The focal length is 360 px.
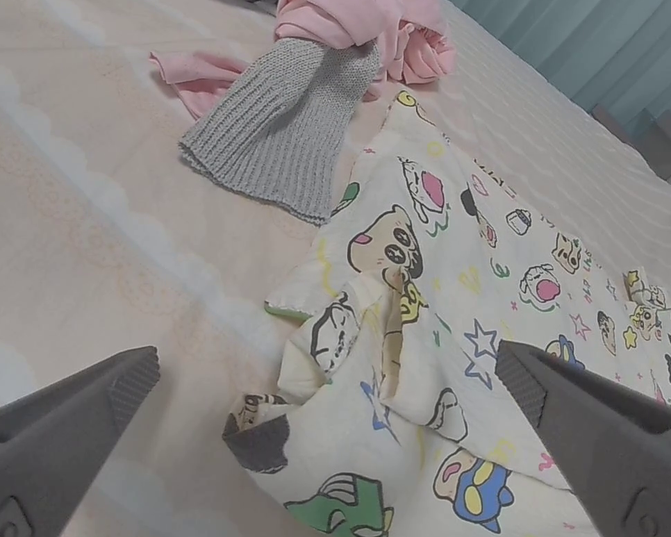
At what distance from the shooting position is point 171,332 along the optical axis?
13.5 centimetres

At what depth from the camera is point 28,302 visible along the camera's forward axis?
0.356 ft

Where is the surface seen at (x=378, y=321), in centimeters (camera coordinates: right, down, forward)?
(1.6, 2.0, 13.9)

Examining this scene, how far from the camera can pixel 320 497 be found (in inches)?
4.30

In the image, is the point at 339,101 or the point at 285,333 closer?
the point at 285,333

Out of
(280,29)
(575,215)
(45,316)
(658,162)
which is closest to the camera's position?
(45,316)

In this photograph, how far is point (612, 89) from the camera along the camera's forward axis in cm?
118.9

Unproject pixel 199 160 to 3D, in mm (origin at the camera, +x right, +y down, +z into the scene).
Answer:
(-67, -51, 164)

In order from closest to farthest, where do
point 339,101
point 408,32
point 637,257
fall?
point 339,101 < point 408,32 < point 637,257

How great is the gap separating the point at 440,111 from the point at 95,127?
33.1cm

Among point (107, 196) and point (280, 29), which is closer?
point (107, 196)

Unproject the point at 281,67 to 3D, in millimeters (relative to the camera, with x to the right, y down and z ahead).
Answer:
(-32, -115, 185)

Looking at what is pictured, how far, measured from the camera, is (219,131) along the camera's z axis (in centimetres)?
16.8

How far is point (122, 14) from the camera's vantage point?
190mm

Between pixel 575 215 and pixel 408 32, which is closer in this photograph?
pixel 408 32

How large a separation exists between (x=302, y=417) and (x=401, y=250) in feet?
0.337

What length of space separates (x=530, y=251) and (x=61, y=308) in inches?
12.78

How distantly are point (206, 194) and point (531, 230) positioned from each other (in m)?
0.283

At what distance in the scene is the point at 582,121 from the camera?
85.7cm

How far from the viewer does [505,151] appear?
399 millimetres

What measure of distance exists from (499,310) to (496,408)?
0.088 meters

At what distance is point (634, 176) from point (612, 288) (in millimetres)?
655

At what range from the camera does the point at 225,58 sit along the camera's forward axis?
193mm
